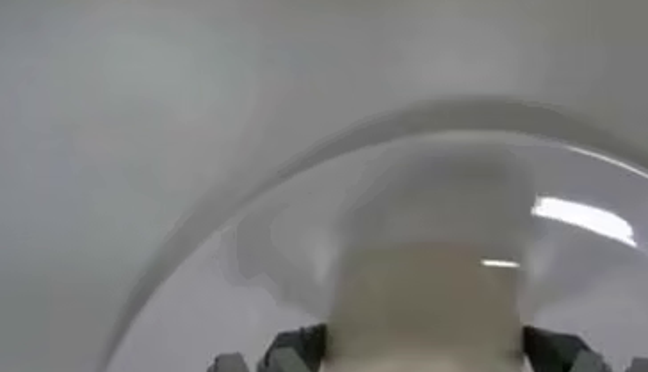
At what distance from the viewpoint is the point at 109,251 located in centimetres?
26.5

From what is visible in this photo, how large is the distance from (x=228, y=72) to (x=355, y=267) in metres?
0.11

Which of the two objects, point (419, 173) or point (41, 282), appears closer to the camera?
point (419, 173)

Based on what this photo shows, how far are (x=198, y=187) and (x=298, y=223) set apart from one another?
0.06m

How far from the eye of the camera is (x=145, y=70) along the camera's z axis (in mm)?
278

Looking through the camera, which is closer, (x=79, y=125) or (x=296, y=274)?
(x=296, y=274)

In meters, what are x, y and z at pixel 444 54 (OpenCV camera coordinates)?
(0.056, -0.061, 0.267)

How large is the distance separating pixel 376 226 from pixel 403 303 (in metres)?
0.03

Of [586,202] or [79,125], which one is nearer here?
[586,202]

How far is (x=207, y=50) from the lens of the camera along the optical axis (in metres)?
0.28

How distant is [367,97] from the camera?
26.7cm

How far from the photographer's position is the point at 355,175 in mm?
234

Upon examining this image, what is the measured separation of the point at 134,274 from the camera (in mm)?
262

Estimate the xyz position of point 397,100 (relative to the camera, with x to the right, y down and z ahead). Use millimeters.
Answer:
(34, -39, 265)

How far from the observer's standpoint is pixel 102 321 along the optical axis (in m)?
0.26

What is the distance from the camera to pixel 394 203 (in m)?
0.24

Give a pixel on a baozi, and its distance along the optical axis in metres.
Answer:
(422, 298), 0.223 metres

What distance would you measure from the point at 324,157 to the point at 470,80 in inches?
2.99
